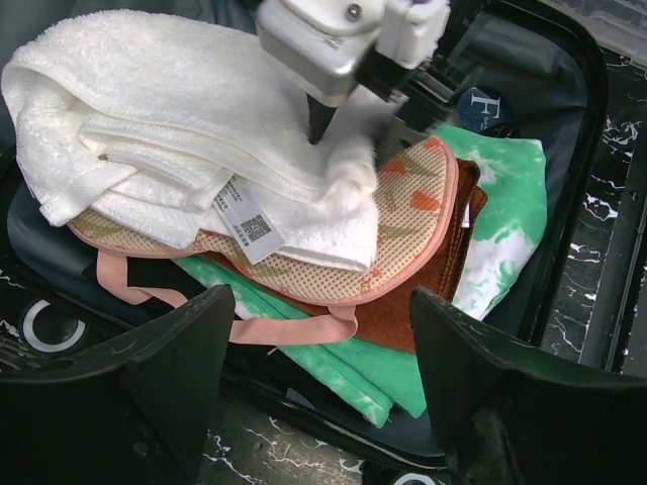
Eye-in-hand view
(1) Would the wheel seen at (51, 332) survive a crop that discards the right half of the image?
Solution: yes
(2) In image pixel coordinates, with x growing rightward, does the wheel seen at (51, 332) have a smaller x value than the luggage seen at (527, 51)?
Solution: yes
(3) If y coordinates were measured upward from the bottom edge of the photo, which of the luggage seen at (527, 51) or the wheel seen at (51, 332) would have the smaller y?
Solution: the wheel
(4) Would cropping away the left half of this picture keep the luggage seen at (527, 51) in view?
Solution: yes
(5) If you slide a sheet of paper up over the printed photo from its bottom edge, which of the luggage seen at (527, 51) or the wheel seen at (51, 332) gets hidden first?
Solution: the wheel
